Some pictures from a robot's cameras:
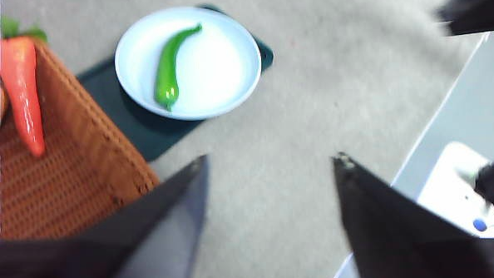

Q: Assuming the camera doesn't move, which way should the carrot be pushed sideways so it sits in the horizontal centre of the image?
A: Right
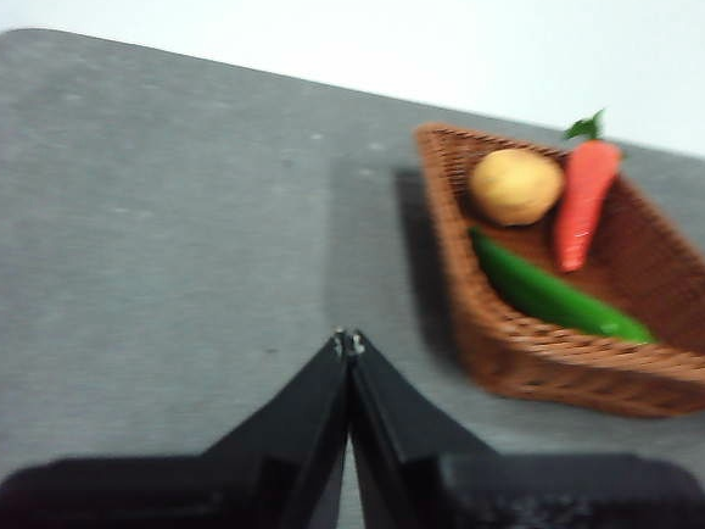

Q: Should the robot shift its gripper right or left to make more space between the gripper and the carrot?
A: Left
